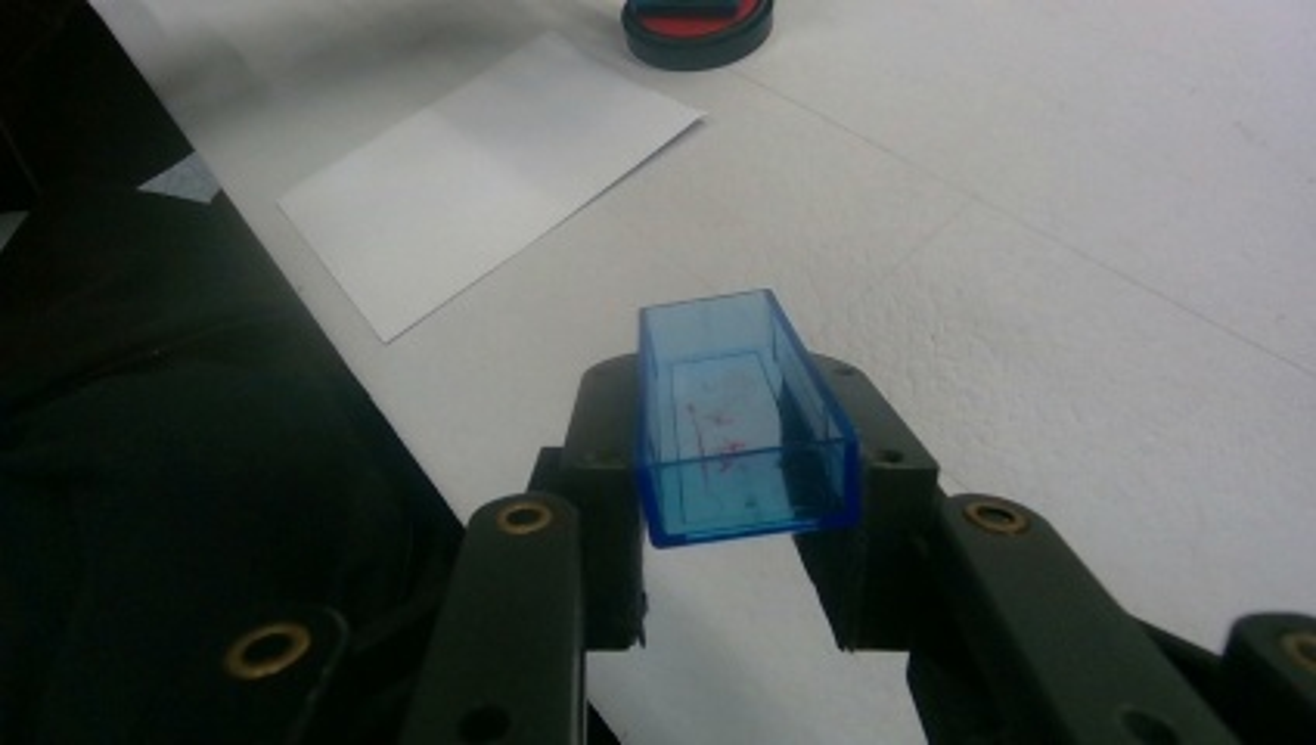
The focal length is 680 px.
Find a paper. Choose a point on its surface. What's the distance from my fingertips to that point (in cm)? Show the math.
Where the fingertips would meet: at (710, 410), depth: about 11.2 cm
Paper: at (426, 209), depth: about 27.1 cm
Forward = object depth - fingertip depth = 27.1 - 11.2 = 15.9 cm
Right of the fingertips: about -10.1 cm
Down from the fingertips: about -7.1 cm
Distance = sqrt(forward^2 + right^2 + down^2) = sqrt(15.9^2 + (-10.1)^2 + (-7.1)^2) = 20.1 cm
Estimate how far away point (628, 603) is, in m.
0.079
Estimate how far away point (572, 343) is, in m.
0.225
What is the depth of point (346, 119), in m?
0.313
